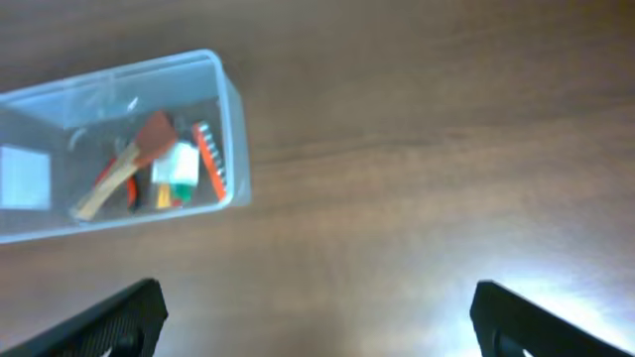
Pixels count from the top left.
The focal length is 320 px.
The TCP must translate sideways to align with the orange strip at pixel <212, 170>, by 14cm left.
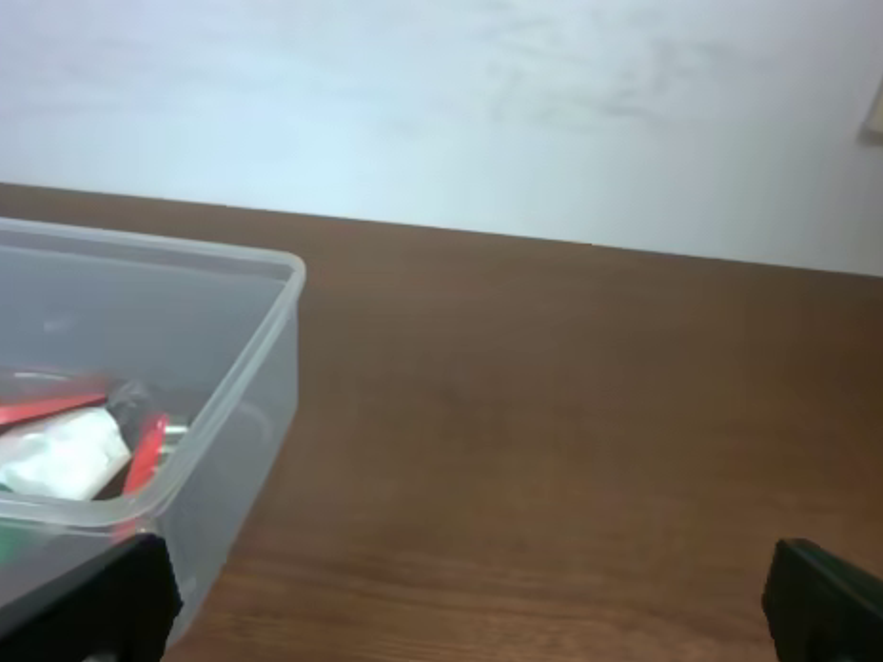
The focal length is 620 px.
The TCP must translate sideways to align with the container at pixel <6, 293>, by 27cm left.
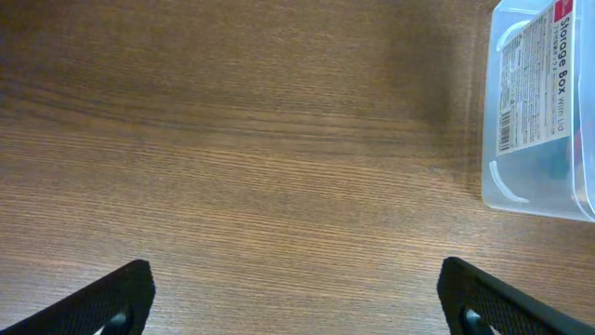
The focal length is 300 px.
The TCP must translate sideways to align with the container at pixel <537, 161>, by 13cm right.
